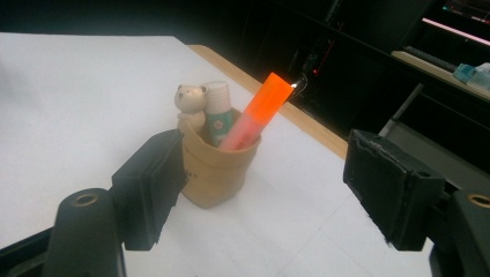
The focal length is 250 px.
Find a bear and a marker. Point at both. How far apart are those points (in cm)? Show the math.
Bear: pixel (191, 104), depth ≈ 21.1 cm
Marker: pixel (254, 112), depth ≈ 21.0 cm
Difference in the image plane ≈ 5.4 cm
Depth difference = 21.1 − 21.0 = 0.1 cm
Total distance = √(difference in the image plane² + depth difference²) = √(5.4² + 0.1²) = 5.4 cm
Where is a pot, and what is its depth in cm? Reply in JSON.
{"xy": [215, 167], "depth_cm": 21.0}
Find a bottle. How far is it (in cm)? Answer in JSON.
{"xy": [218, 112], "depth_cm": 23.1}
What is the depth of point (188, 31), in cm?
126.5
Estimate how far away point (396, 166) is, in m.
0.071
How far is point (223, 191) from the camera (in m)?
0.234
